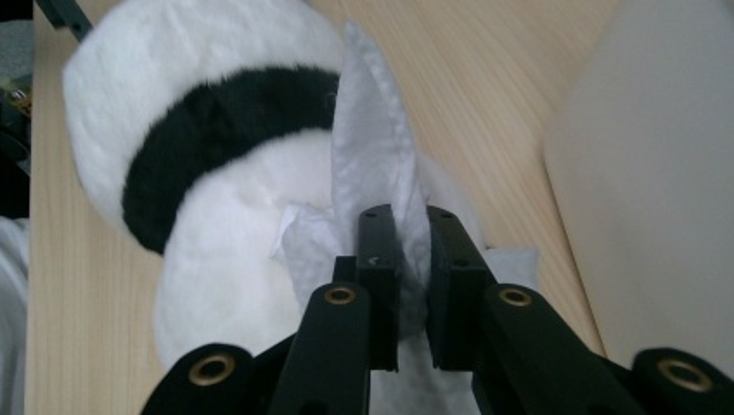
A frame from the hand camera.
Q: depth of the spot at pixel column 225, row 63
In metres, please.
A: 0.144 metres
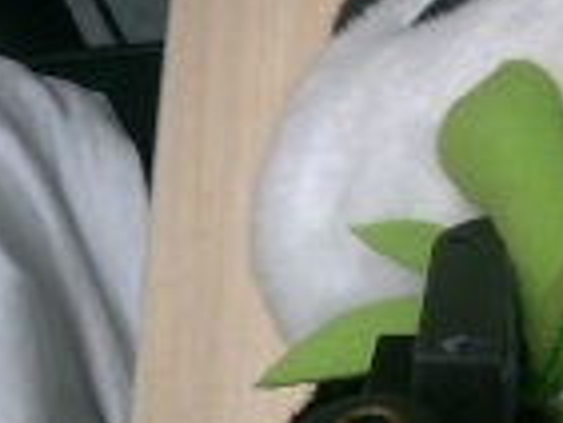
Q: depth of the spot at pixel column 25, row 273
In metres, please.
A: 0.333 metres
